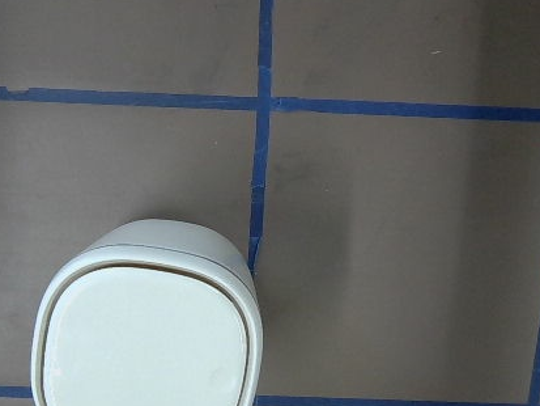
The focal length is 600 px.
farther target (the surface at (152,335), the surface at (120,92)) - The surface at (120,92)
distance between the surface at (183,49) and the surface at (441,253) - 249 millimetres
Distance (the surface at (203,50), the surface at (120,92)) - 68 millimetres
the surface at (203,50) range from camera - 441 millimetres
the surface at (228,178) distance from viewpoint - 458 millimetres
